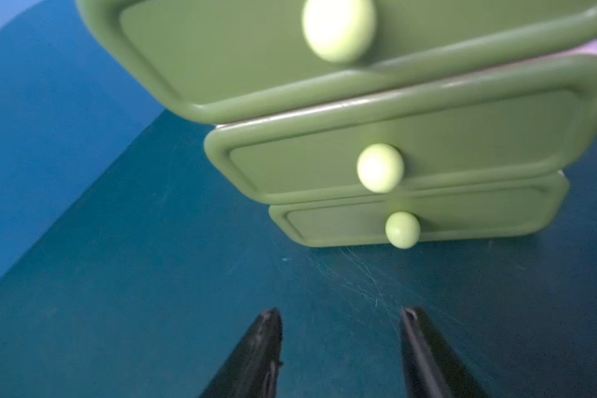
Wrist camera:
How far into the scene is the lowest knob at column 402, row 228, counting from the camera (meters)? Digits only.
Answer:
0.185
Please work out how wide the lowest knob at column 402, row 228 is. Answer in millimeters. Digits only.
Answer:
23
